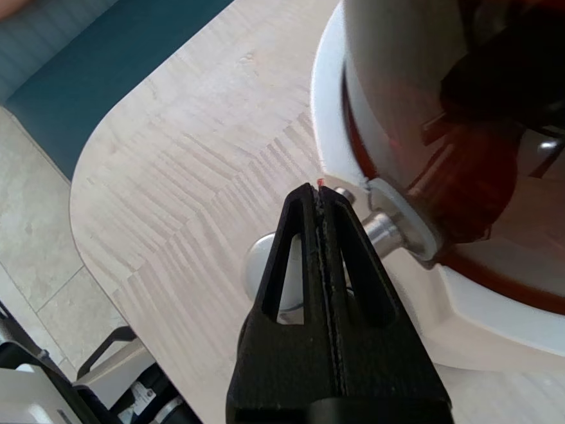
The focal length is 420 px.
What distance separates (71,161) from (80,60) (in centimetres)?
29.3

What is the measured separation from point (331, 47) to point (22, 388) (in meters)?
0.436

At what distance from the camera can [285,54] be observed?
0.478m

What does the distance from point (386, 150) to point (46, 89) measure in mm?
1113

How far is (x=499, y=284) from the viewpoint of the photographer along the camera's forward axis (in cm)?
12.7

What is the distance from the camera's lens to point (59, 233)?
138.5 centimetres

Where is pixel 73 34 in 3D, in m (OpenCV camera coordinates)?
(-0.522, -0.443, 1.024)

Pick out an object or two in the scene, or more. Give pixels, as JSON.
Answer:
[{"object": "tap", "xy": [259, 264]}]

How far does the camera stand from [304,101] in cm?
44.8

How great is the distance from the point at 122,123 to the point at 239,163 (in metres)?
0.164

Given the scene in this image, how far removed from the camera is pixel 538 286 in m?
0.122

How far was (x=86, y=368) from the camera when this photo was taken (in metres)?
0.962

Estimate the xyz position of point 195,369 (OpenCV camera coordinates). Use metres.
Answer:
(-0.079, 0.143, 0.371)

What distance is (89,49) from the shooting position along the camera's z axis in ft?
3.370

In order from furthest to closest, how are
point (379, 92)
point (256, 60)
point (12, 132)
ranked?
point (12, 132) > point (256, 60) > point (379, 92)

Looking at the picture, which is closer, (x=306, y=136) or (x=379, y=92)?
(x=379, y=92)

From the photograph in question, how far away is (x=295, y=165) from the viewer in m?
0.422

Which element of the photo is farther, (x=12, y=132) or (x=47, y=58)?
(x=12, y=132)
